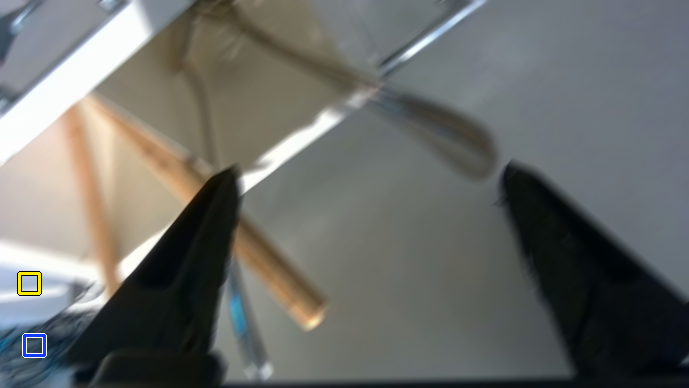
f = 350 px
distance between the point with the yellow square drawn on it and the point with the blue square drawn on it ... 45.9 centimetres
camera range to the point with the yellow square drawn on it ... 52.3 centimetres
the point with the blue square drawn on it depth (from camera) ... 83.0 centimetres
